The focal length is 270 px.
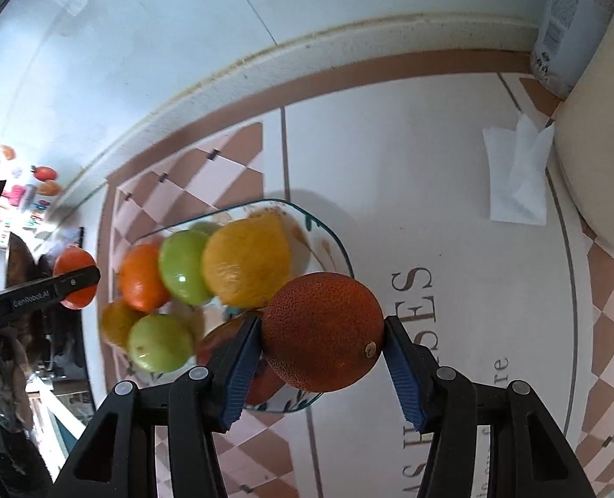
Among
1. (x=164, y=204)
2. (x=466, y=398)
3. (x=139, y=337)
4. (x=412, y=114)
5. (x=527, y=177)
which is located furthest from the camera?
(x=164, y=204)

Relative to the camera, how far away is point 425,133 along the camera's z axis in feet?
0.627

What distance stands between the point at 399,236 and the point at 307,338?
0.391ft

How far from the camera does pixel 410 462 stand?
151 millimetres

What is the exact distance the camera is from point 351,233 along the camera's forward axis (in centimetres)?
20.0

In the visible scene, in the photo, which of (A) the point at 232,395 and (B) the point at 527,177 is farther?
(B) the point at 527,177

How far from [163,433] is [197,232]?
263 mm

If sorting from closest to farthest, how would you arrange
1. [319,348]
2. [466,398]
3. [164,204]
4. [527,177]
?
[466,398] < [319,348] < [527,177] < [164,204]

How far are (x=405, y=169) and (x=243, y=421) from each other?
0.856ft

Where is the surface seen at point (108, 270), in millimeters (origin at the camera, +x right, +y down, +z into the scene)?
(-292, 30, 313)

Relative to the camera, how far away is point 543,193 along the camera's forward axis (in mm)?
138

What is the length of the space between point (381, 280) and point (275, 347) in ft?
0.354

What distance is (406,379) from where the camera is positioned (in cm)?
7.9

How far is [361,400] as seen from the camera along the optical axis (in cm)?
17.6

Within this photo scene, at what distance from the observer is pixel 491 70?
17.4 cm

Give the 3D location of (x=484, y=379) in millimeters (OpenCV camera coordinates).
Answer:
(128, 95, 146)

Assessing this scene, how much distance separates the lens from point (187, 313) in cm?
23.4

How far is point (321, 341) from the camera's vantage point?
98 millimetres

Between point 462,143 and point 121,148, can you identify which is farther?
point 121,148

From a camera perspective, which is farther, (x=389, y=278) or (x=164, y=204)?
(x=164, y=204)

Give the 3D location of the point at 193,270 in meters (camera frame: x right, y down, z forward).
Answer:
(-0.083, 0.016, 0.183)

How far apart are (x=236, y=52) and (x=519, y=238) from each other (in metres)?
0.301

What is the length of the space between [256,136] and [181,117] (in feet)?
0.382
